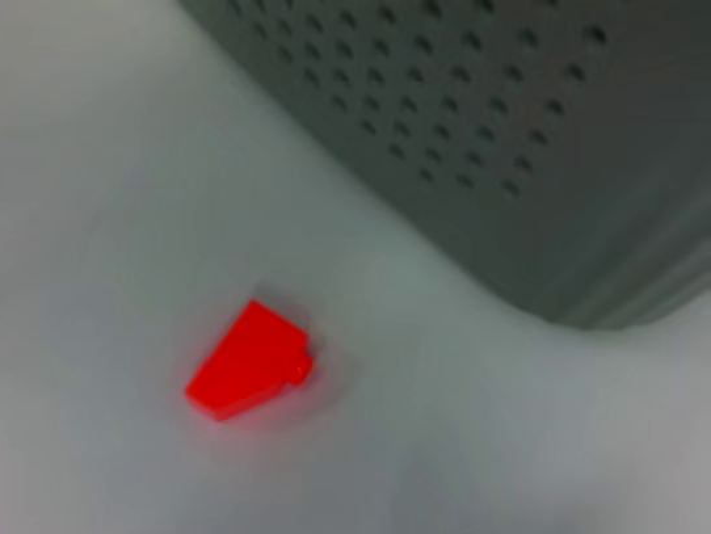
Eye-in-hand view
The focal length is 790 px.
Locate the storage bin with one point.
(x=500, y=118)
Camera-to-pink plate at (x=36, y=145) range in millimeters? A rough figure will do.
I'd need a view that shows the pink plate, and this one doesn't.
Can you see a red wedge block? (yes/no)
Yes
